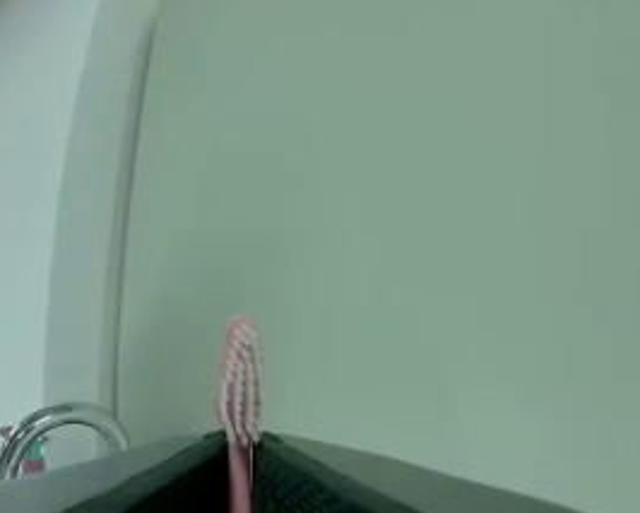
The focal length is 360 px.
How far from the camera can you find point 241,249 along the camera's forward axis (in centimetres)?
56.5

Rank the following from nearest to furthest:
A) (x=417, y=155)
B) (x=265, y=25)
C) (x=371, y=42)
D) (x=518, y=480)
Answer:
(x=518, y=480) < (x=417, y=155) < (x=371, y=42) < (x=265, y=25)

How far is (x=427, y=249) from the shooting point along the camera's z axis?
0.480 meters

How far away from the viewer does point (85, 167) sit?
1.896 feet

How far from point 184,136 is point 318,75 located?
0.280 metres

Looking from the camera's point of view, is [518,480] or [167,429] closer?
[518,480]

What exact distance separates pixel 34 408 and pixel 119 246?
1.114 feet

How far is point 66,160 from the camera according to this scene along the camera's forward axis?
1.761 ft

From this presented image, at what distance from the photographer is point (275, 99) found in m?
0.600

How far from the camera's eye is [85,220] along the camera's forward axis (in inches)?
22.57

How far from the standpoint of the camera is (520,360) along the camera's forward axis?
420 millimetres

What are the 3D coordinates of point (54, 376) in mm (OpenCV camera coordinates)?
(-429, 202, 479)

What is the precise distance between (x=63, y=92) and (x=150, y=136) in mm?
201

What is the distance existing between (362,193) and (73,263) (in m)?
0.498

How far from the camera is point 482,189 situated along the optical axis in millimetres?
473

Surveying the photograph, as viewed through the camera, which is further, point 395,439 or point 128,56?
point 128,56

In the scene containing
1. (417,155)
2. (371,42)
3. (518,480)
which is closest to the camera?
(518,480)

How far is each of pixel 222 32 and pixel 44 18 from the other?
56.2 centimetres

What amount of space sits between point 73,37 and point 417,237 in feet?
2.658

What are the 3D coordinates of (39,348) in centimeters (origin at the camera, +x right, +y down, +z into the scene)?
(-45.1, 15.2, 47.2)

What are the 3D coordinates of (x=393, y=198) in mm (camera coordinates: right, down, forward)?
(102, -80, 507)

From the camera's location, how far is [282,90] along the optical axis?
600 millimetres

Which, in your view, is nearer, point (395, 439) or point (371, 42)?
point (395, 439)
